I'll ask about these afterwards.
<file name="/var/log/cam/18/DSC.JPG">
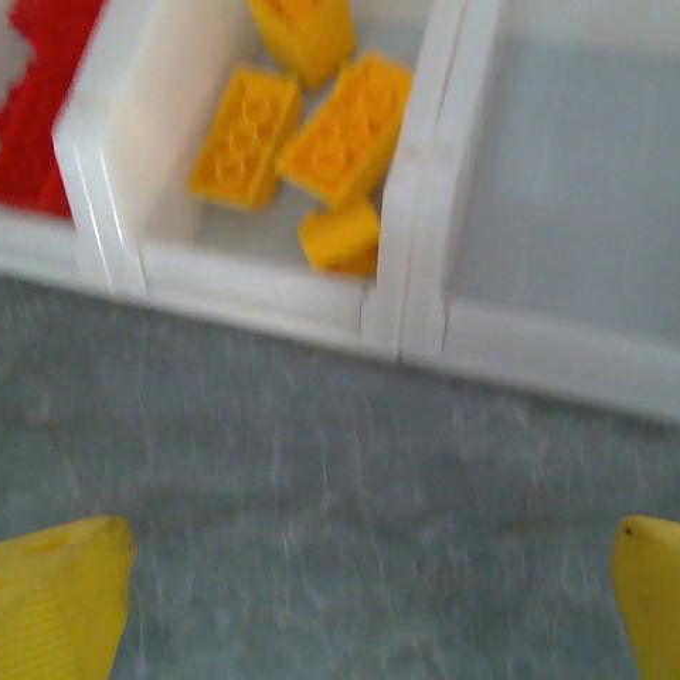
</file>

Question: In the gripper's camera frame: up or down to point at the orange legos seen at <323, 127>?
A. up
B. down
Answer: A. up

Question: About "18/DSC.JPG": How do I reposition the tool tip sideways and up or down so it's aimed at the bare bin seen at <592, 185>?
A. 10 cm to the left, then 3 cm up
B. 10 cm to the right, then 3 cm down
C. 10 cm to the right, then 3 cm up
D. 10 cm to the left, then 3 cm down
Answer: C. 10 cm to the right, then 3 cm up

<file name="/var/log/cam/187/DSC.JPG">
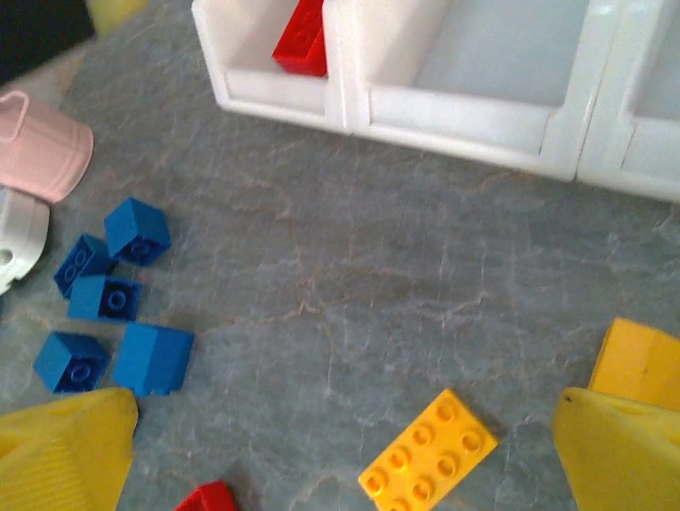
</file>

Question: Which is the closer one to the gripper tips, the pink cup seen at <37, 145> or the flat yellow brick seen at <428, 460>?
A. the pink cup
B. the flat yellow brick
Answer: B. the flat yellow brick

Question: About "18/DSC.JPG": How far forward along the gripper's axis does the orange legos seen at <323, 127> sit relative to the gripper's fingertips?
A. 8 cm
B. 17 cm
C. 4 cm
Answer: B. 17 cm

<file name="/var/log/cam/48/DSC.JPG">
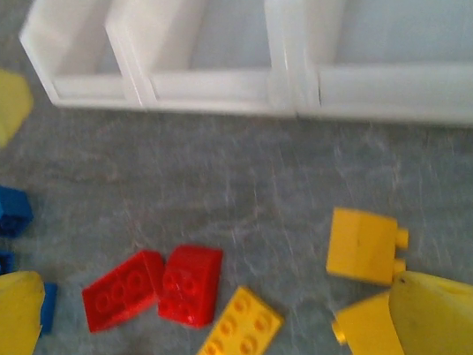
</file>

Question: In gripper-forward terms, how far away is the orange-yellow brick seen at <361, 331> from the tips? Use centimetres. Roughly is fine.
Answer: 4 cm

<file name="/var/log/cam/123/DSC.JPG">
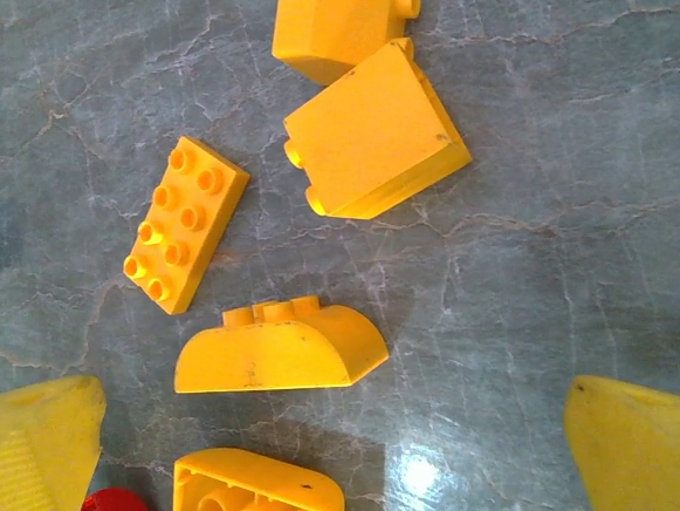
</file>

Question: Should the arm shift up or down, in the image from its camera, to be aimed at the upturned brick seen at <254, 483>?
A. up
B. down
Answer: B. down

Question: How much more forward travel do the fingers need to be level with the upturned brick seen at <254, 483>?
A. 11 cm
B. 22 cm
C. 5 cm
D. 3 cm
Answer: D. 3 cm

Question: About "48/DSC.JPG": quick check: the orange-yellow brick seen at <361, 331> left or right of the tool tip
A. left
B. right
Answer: B. right

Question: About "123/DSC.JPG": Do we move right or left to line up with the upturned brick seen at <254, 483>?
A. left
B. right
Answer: A. left

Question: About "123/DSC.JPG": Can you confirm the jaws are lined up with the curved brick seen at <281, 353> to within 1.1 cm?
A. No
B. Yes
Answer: A. No

